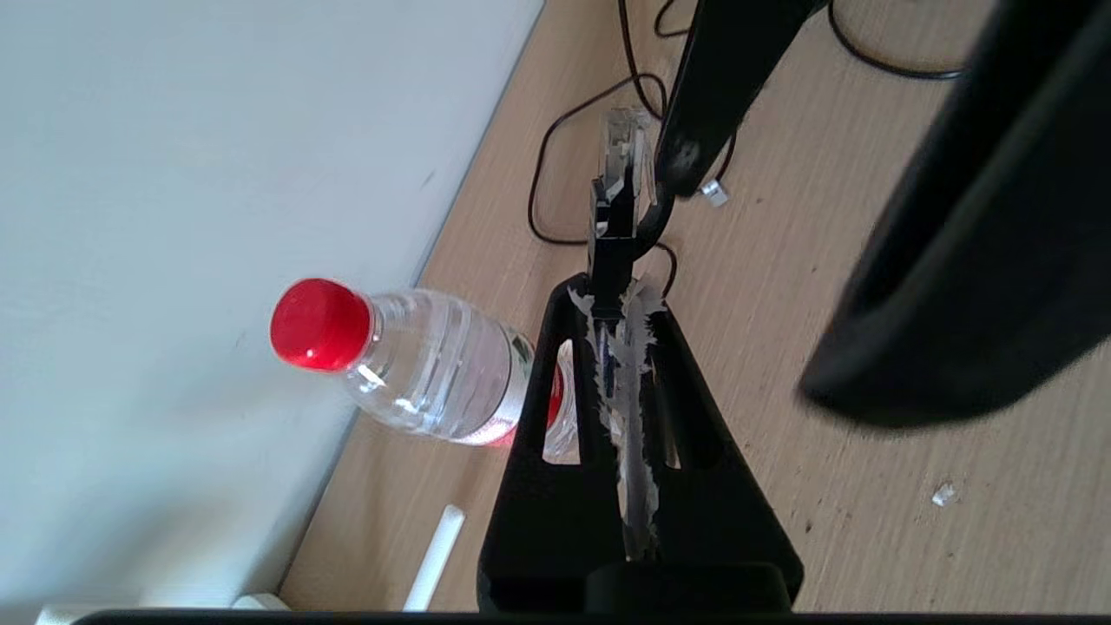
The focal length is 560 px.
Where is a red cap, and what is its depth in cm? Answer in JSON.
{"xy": [322, 324], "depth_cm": 19.1}
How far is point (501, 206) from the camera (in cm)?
44.8
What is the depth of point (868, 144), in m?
0.333
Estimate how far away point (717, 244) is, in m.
0.356
